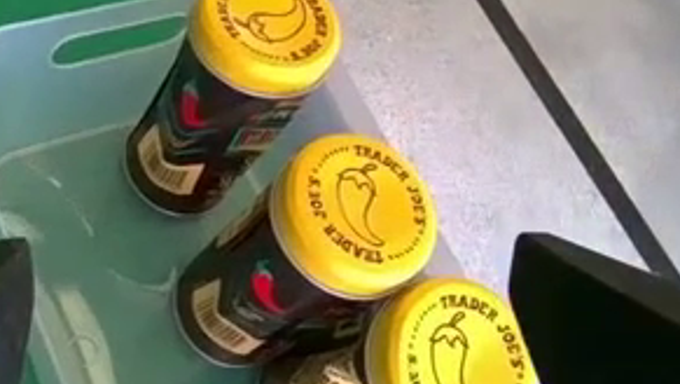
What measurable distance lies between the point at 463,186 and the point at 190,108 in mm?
1373

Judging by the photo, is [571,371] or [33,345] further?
[33,345]

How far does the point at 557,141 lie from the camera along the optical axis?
1.781 meters

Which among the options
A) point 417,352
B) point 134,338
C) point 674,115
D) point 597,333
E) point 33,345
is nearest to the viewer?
point 597,333

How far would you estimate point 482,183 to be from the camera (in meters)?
1.628

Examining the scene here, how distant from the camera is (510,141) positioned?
171.2cm

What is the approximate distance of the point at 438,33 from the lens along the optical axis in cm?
174.0

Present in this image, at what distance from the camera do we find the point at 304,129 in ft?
1.042

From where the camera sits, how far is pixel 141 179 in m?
0.307

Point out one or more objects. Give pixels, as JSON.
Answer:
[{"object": "clear tub", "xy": [59, 237]}]

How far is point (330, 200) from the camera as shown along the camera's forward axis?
22.8 cm

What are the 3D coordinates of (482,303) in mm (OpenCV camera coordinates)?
(40, 32, 237)

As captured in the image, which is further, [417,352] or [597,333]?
[417,352]

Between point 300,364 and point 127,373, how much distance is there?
0.230 feet

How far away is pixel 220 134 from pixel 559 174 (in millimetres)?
1558

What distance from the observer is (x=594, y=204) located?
1760mm

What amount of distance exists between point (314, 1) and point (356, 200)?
7.3 cm

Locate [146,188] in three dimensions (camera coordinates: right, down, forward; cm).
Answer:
(-8.1, -0.1, 30.8)
